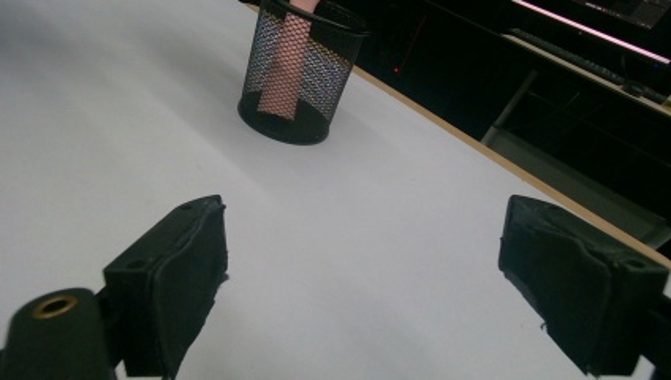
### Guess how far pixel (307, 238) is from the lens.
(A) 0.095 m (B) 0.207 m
(B)

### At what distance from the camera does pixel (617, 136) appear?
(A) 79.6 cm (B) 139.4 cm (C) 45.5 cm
(B)

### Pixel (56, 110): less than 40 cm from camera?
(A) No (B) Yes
(B)

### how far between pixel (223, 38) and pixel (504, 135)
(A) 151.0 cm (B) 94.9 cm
(A)

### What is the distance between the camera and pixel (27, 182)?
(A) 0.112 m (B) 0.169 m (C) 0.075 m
(B)

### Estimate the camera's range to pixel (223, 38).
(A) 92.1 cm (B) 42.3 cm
(B)

